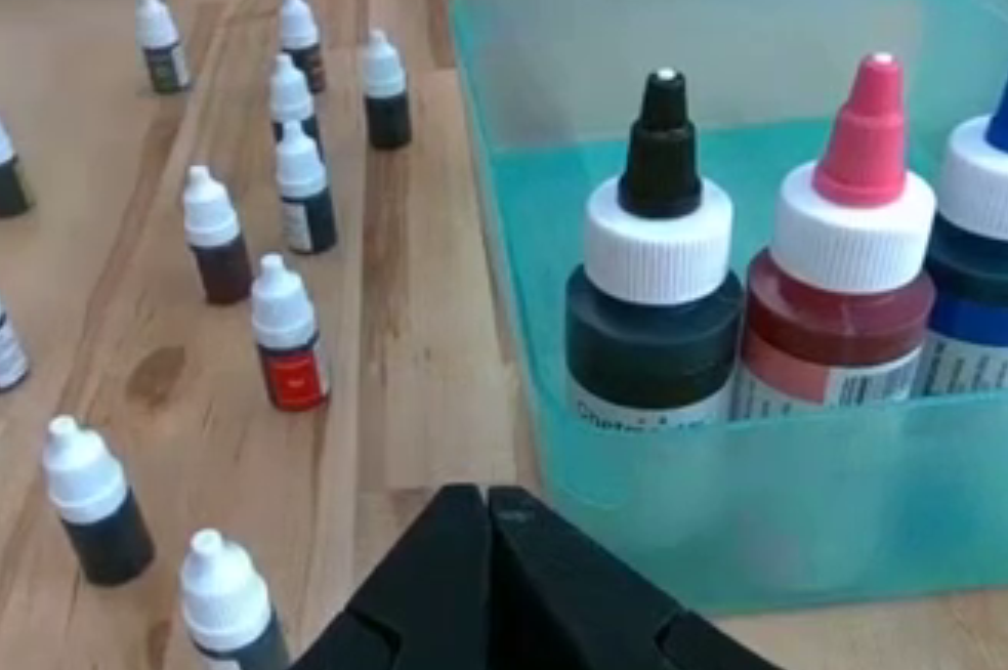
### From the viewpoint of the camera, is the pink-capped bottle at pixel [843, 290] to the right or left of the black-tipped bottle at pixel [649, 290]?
Right.

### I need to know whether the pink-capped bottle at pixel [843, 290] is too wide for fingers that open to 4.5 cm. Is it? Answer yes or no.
No.

